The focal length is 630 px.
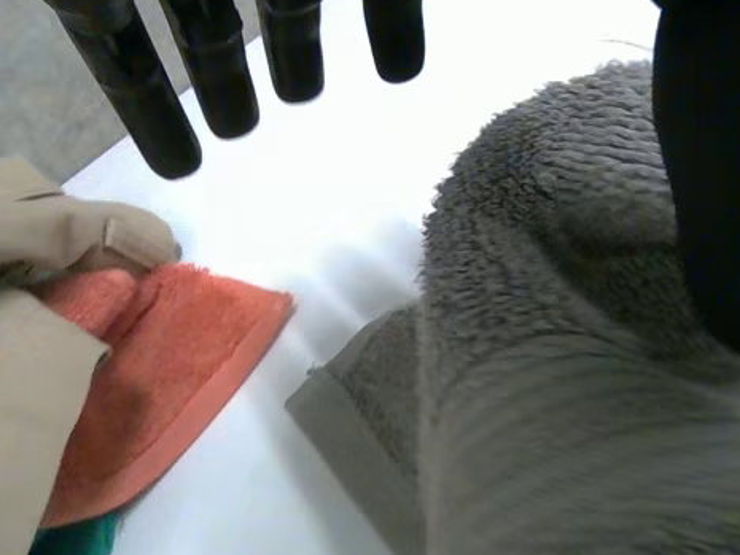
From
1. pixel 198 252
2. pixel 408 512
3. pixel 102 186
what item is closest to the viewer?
pixel 408 512

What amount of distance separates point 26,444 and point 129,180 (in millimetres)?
305

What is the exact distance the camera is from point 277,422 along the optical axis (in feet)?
0.732

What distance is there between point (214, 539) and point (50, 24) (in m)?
0.467

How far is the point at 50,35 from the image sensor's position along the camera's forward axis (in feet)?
1.688

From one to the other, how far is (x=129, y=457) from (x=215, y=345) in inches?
2.10

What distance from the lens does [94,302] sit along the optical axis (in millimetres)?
268

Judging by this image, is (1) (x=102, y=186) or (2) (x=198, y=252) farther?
(1) (x=102, y=186)

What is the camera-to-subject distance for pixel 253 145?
409 mm

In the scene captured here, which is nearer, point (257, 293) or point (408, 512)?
point (408, 512)

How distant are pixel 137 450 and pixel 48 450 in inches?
1.71

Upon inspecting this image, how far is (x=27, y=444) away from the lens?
0.196 m

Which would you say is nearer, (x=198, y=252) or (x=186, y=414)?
(x=186, y=414)

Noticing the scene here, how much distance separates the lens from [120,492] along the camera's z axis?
0.735ft

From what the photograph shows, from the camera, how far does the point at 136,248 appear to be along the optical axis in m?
0.294

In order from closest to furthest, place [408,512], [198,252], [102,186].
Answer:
[408,512], [198,252], [102,186]

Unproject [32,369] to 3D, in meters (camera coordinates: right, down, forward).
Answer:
(-0.111, 0.031, 0.211)

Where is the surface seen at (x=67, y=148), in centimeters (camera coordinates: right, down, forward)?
(-26.5, -11.3, 56.4)

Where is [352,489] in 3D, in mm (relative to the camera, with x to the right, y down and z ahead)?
(-5, 64, 189)

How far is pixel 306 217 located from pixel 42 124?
0.350 metres

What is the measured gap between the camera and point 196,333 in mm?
272

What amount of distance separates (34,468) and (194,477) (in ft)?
0.167

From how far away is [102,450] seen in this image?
23.8 centimetres
